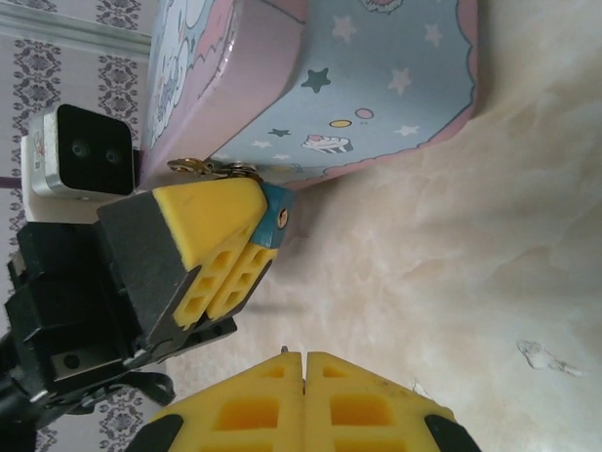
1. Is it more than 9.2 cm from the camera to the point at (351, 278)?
yep
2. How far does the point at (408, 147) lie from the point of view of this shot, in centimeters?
13.1 cm
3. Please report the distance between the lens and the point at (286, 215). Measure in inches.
6.1 in
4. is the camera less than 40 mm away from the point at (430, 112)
nope
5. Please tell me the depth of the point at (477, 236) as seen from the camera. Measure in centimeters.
12.3 cm
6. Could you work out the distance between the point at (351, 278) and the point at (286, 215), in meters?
0.052 m
